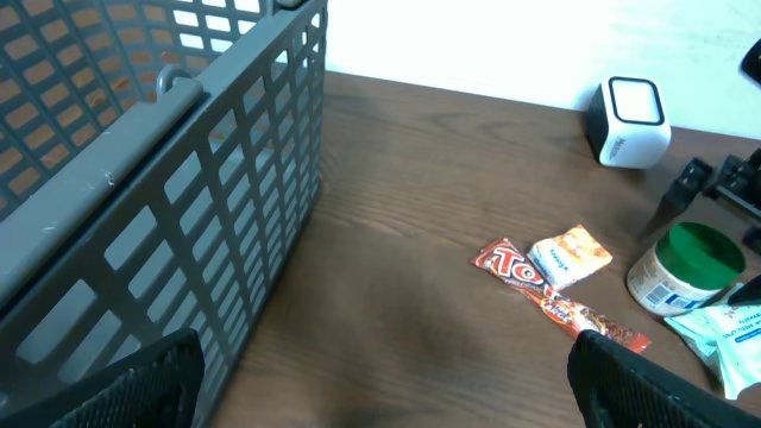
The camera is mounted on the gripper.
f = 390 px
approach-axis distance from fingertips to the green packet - 21.2 centimeters
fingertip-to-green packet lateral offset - right: 32.3 centimeters
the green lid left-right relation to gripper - right
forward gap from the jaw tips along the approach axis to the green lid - 22.8 centimeters
